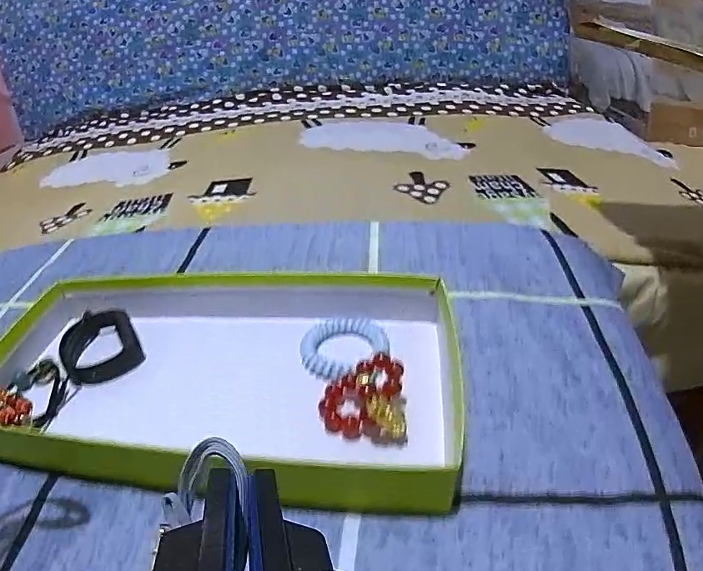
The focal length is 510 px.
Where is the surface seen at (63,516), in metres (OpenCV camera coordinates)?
(-0.135, 0.110, 0.199)

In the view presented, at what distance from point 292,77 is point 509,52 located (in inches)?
24.78

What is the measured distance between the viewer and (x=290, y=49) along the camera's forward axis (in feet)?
4.300

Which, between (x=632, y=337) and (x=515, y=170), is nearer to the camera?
(x=632, y=337)

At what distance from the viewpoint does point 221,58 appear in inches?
51.44

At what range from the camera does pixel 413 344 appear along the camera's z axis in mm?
313

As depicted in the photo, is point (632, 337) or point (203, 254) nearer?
point (632, 337)

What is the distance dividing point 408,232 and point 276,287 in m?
0.157

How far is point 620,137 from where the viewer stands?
1.029m

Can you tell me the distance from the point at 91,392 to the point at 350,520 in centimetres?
17.9

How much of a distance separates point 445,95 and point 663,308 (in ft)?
2.972

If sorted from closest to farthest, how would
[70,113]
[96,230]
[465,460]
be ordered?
1. [465,460]
2. [96,230]
3. [70,113]

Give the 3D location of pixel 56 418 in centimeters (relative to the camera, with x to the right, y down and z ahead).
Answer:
(-17.0, 7.6, 25.6)

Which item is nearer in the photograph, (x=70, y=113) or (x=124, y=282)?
(x=124, y=282)

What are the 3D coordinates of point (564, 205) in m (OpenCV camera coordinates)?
(0.303, -0.118, 0.677)

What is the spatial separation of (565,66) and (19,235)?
1.460m

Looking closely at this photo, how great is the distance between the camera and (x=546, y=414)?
10.15 inches

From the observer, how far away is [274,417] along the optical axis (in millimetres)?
260

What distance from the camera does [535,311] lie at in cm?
34.0

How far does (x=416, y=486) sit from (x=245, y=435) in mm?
97

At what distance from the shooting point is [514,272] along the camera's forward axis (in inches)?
15.01

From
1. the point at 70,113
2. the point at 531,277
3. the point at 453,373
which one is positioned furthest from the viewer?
the point at 70,113

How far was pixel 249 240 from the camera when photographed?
0.443 m
